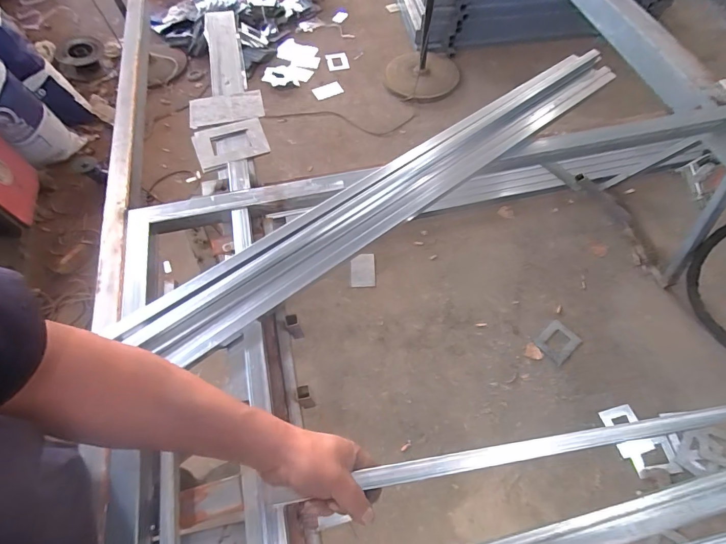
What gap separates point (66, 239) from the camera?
71.07 inches

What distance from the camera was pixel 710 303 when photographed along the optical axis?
6.304 feet

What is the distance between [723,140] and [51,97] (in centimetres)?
298.0

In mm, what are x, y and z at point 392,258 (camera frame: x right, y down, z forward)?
(131, -61, 1722)

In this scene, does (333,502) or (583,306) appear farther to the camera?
(583,306)

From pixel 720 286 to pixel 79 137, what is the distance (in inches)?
136.94

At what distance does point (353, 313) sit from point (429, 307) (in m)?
0.318

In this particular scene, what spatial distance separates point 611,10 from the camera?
55.04 inches

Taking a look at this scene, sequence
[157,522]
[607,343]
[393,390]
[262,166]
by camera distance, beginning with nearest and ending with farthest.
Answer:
[157,522] → [393,390] → [607,343] → [262,166]

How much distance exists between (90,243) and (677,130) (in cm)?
220.7

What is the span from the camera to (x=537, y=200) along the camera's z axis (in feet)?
6.276

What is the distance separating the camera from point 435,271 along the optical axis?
5.622 feet

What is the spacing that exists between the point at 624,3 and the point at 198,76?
225.5 cm

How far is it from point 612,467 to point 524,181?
4.216 feet

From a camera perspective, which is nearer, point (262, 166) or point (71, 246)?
point (71, 246)

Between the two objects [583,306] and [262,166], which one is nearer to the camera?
[583,306]

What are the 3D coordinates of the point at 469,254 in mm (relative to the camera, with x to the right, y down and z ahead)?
(491, -81, 1764)

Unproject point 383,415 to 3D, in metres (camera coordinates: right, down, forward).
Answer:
(0.076, 0.530, 1.418)

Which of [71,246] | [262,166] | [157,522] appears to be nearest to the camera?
[157,522]

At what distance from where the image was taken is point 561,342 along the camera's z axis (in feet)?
5.025

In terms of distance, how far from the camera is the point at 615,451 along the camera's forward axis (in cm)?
132.8

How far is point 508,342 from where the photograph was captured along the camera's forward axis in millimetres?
1529

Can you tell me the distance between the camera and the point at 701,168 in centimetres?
170.3
